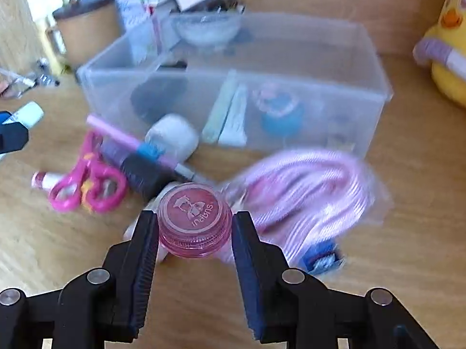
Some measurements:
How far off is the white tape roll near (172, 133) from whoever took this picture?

It's 0.232 m away.

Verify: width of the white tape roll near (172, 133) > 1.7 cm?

yes

